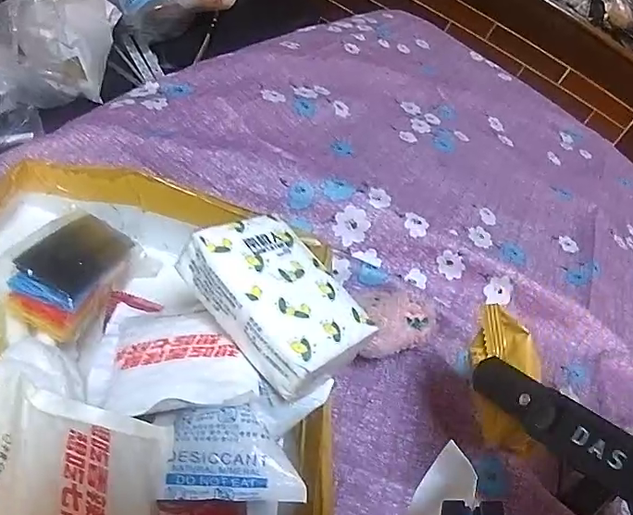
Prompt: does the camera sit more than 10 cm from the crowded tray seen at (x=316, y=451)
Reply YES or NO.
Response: YES

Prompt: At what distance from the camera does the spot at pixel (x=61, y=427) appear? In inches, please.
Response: Roughly 6.7 in.

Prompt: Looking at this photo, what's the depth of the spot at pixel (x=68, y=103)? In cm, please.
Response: Roughly 93.1 cm.

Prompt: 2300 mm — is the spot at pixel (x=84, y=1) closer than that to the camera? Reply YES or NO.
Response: YES

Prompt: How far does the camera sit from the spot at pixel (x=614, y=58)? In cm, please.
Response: It's roughly 112.4 cm from the lens.

